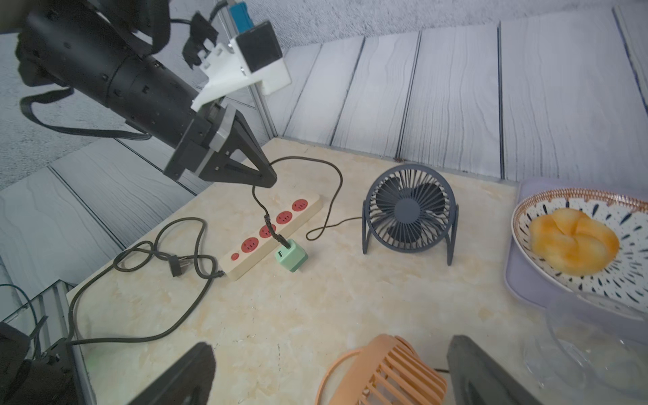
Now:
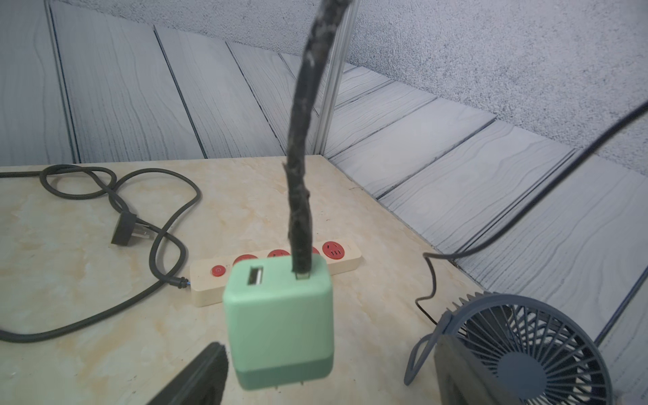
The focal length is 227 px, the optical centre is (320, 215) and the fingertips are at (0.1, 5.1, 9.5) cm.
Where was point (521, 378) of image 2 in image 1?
[406, 213]
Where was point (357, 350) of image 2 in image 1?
[334, 253]
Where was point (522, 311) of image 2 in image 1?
[402, 173]
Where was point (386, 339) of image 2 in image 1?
[351, 237]
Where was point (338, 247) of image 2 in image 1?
[302, 201]
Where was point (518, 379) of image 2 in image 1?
[405, 214]
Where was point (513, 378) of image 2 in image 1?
[402, 215]
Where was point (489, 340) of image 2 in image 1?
[389, 200]
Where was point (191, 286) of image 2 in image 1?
[225, 272]
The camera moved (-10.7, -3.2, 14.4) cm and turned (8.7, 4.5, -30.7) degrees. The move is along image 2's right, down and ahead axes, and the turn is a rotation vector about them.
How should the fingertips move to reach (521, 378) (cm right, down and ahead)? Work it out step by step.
Match in image 1: (406, 213)
Lens distortion: small
Corrected for the turn = (406, 213) rotated by (-8.7, -4.5, 30.7) degrees = (369, 285)
Disparity in x = 369 - 521 = -152 px
Pixels from centre = 369 - 320 = 49 px
Depth = (focal length × move right - pixels from centre × move ahead) / disparity = (227 × (-10.7) - 49 × 14.4) / (-152) = (-2428.9 - 705.6) / (-152) = -3134.5 / (-152) = 20.6 cm
Right of the camera ≈ 18.4 cm
Down from the camera ≈ 13.7 cm
Offset = (right, down, depth) - fingertips = (18.4, 13.7, 20.6) - (0.1, 5.1, 9.5) = (18.3, 8.6, 11.1) cm
Between the fingers? no
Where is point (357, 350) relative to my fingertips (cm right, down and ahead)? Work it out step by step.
Match in image 1: (334, 253)
Lens distortion: small
Corrected for the turn = (334, 253) rotated by (-8.7, -4.5, 30.7) degrees = (286, 285)
Disparity in x = 286 - 357 = -71 px
Pixels from centre = 286 - 320 = -34 px
Depth = (focal length × move right - pixels from centre × move ahead) / disparity = (227 × (-10.7) - (-34) × 14.4) / (-71) = (-2428.9 - (-489.6)) / (-71) = -1939.3 / (-71) = 27.3 cm
Right of the camera ≈ 4.5 cm
Down from the camera ≈ 15.1 cm
Offset = (right, down, depth) - fingertips = (4.5, 15.1, 27.3) - (0.1, 5.1, 9.5) = (4.4, 10.0, 17.8) cm
Between the fingers? no
